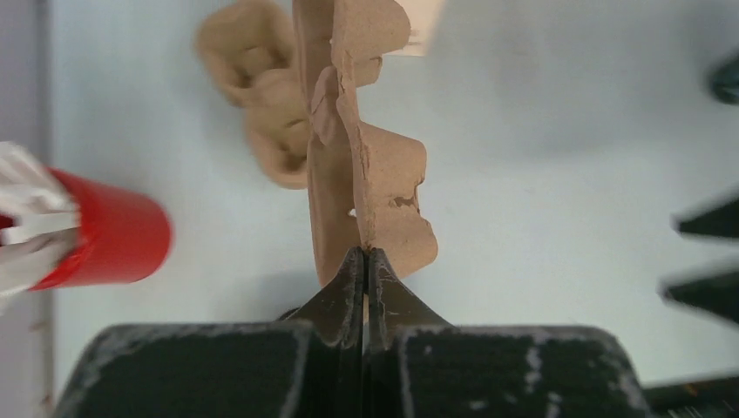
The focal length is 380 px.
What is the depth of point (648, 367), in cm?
44.4
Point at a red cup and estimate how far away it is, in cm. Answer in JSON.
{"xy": [121, 250], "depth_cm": 35.0}
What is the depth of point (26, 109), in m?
0.47
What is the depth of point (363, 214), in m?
0.15
